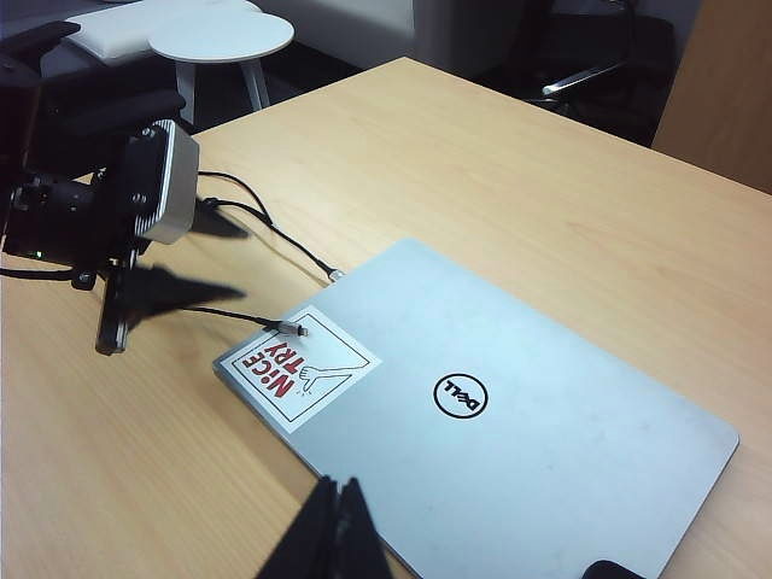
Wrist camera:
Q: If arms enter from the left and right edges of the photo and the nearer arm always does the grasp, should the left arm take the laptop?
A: No
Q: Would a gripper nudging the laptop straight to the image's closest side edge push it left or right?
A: Right
